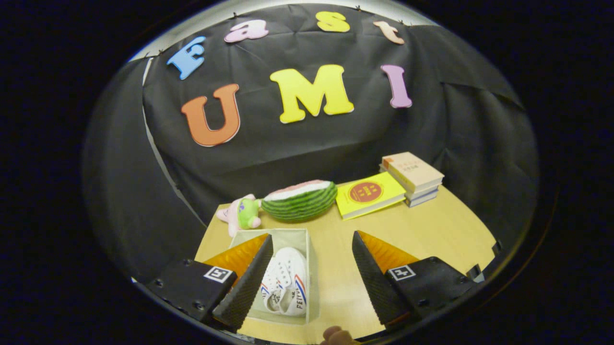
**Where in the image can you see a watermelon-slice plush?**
(300, 200)

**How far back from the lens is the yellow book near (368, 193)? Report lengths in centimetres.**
Roughly 57.4 centimetres.

